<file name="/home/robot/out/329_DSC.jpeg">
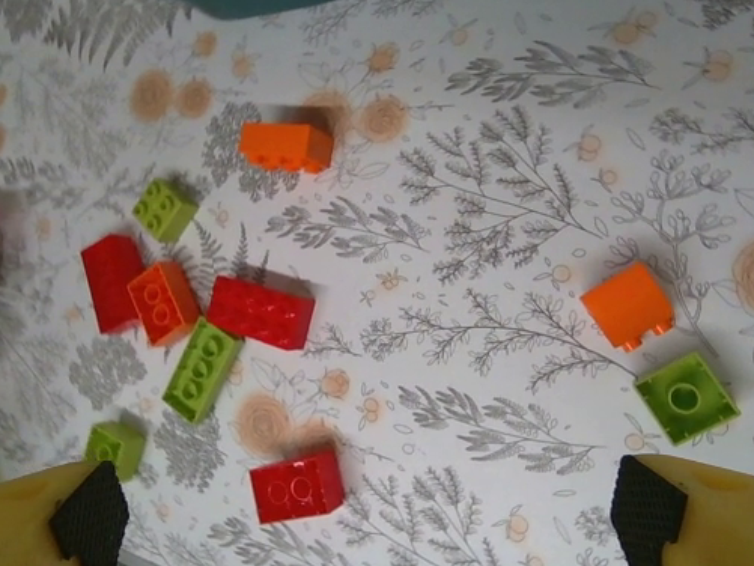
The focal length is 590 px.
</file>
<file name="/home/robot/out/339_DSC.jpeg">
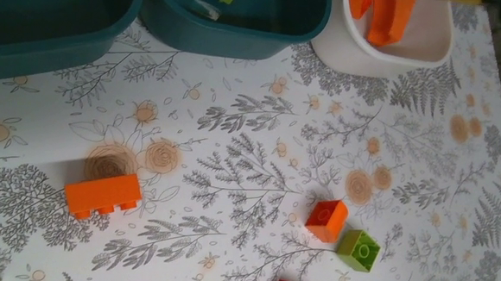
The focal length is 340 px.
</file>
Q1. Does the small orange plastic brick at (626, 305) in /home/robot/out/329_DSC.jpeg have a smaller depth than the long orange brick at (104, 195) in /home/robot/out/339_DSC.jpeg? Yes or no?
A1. no

